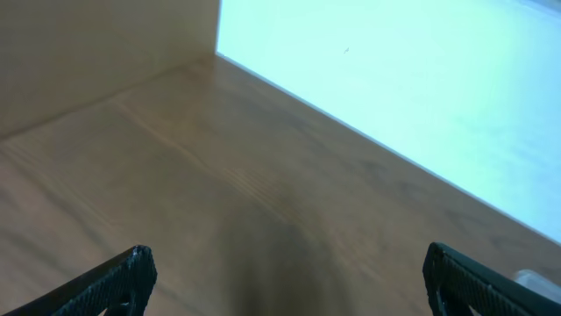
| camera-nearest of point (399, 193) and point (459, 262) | point (459, 262) |
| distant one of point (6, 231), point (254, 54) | point (254, 54) |
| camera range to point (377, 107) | 0.666 m |
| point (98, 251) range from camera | 0.376 m |
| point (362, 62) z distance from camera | 0.631 m |
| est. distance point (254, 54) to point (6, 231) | 0.610 m |
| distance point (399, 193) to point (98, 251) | 0.541 m |
